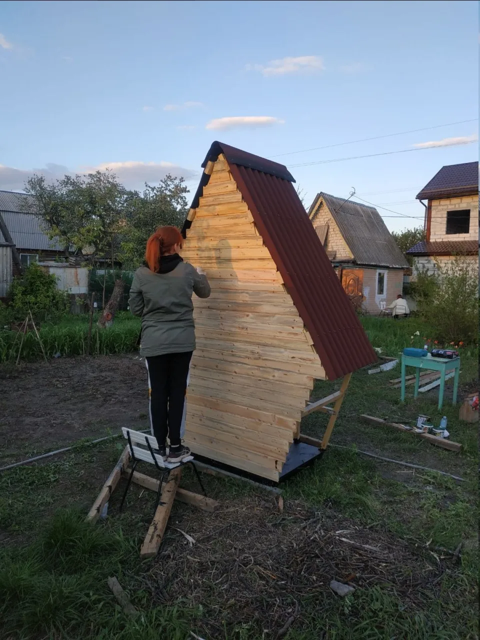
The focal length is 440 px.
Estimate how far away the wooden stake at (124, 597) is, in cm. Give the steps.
Edges: (109, 576), (133, 617)
Real size: about 28.8 cm
Size in pixels = sqrt((133 - 109)^2 + (617 - 576)^2) = 48 px
Depth = focal length * real size / size in pixels = 440 * 28.8 / 48 = 264.0 cm
